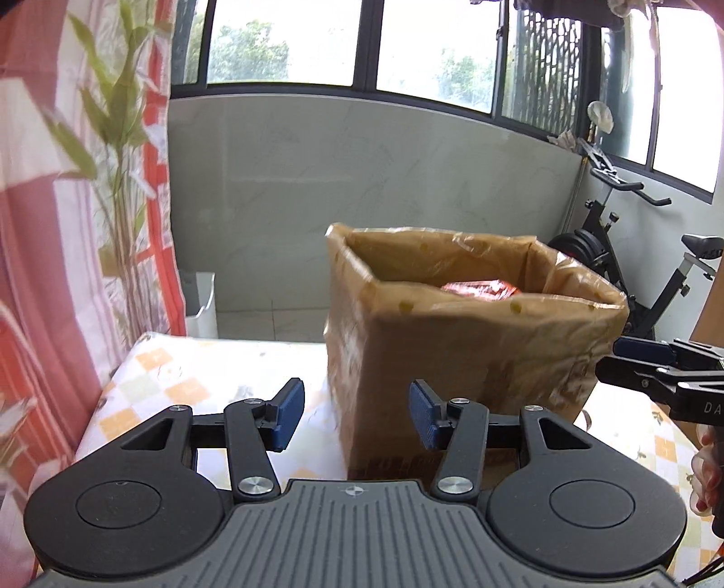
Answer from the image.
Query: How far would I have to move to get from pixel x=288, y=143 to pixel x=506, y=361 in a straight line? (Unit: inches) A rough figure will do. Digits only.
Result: 50
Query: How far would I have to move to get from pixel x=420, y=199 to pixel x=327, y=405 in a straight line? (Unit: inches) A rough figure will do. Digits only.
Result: 51
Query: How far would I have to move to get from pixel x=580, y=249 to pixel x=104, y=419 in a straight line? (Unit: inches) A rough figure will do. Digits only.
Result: 75
